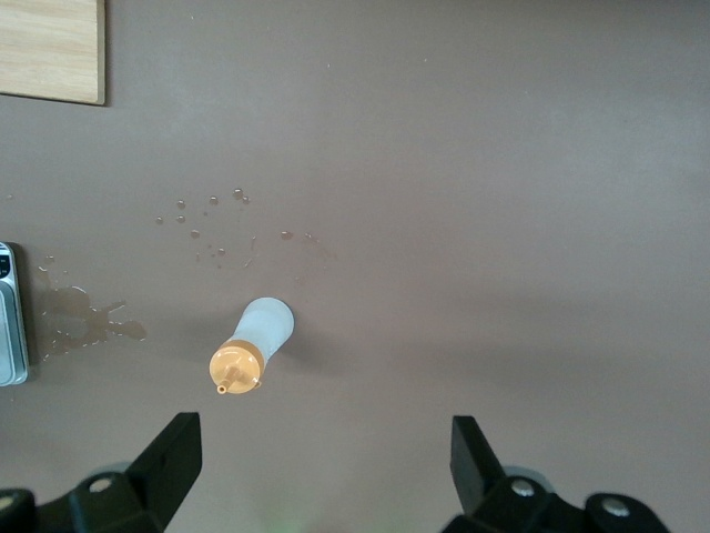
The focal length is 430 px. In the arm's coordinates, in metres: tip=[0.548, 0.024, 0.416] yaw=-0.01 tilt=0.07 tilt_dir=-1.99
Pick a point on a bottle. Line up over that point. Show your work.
Bottle: at (264, 327)
Spot straight below the gripper: (354, 257)
Error right in the picture ≈ -0.105 m
Error up in the picture ≈ -0.068 m
Picture right, in the arm's axes = (cos(yaw), sin(yaw)) = (cos(-0.01), sin(-0.01)) = (1.000, -0.010)
Picture up, in the arm's axes = (-sin(yaw), cos(yaw)) = (0.010, 1.000)
Move = error right · picture right + error up · picture up = -0.105 · (1.000, -0.010) + (-0.068) · (0.010, 1.000) = (-0.106, -0.067) m
Goal = tip + move = (0.548, 0.024) + (-0.106, -0.067) = (0.442, -0.043) m
Distance to move = √((-0.106)² + (-0.067)²) = 0.125 m
Already lined up (within 0.02 m)? 0.125 ≥ 0.02, so no
